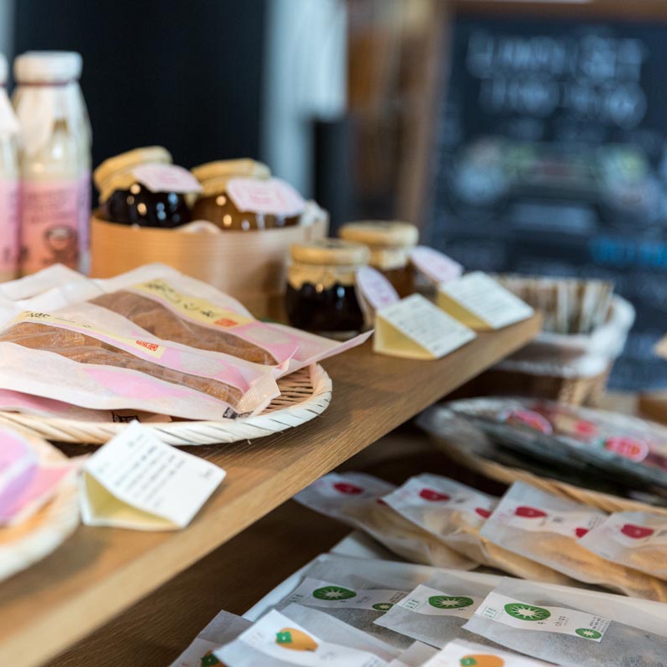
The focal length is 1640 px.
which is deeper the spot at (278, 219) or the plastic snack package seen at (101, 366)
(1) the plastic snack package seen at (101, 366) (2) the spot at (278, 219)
(2) the spot at (278, 219)
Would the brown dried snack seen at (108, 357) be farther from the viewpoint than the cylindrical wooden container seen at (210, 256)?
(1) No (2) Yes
(1) No
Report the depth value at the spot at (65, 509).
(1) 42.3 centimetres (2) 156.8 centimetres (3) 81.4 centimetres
(3) 81.4 centimetres
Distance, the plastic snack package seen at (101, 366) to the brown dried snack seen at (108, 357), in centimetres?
1.7 centimetres
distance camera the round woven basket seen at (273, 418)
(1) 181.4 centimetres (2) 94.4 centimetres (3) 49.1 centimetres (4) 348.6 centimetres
(2) 94.4 centimetres
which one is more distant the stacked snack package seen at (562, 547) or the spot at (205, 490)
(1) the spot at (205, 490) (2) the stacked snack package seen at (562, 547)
(2) the stacked snack package seen at (562, 547)
